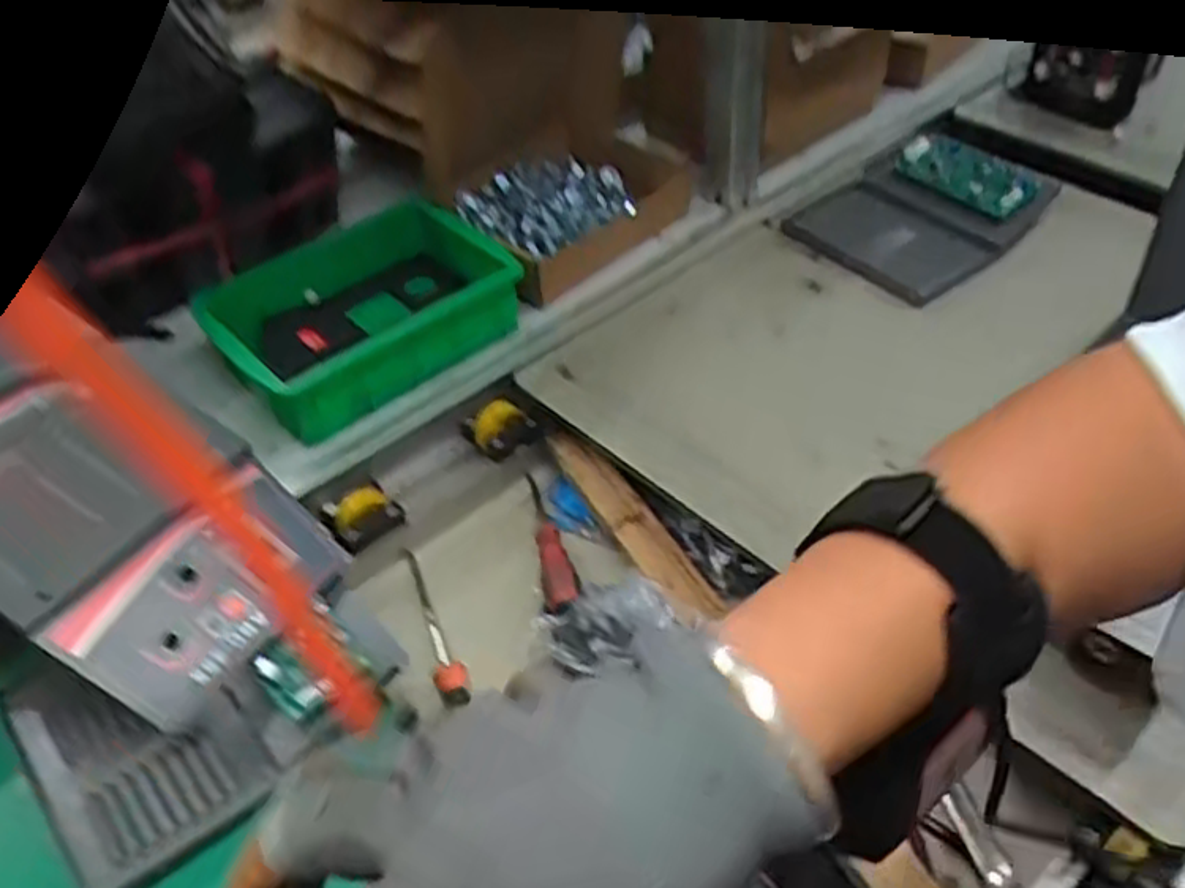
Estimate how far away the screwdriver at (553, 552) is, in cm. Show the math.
Edge pixels: (529, 472), (549, 614)
Actual size parallel to the image plane: about 11.8 cm
Size in the image = sqrt((549 - 529)^2 + (614 - 472)^2) = 143 px
Focal length: about 1020 px
Distance from the camera = focal length * actual size / size in the image = 1020 * 11.8 / 143 = 84.2 cm
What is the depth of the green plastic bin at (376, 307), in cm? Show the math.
Edge pixels: (243, 382), (492, 238)
Actual size parallel to the image plane: about 25.6 cm
Size in the image = sqrt((492 - 243)^2 + (382 - 238)^2) = 288 px
Distance from the camera = focal length * actual size / size in the image = 1020 * 25.6 / 288 = 90.7 cm
